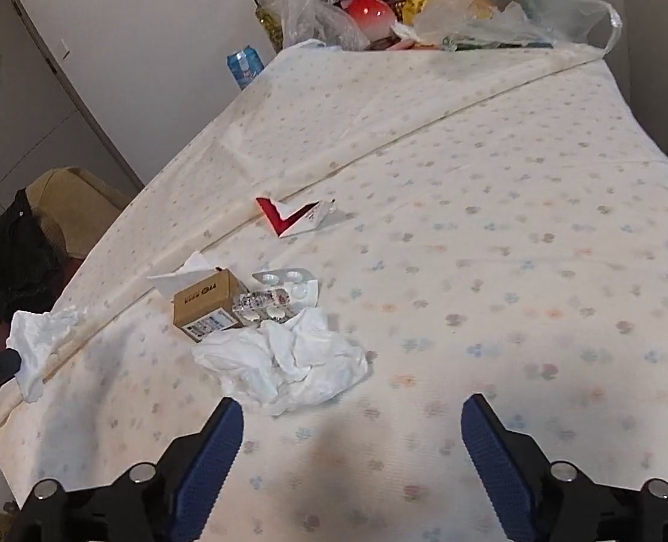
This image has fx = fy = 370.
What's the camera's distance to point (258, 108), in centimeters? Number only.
52
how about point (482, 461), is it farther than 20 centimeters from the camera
no
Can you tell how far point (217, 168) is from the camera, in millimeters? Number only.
464
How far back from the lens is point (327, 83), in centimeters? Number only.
48
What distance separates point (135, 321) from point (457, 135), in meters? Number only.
0.33
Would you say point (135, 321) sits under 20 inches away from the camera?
yes
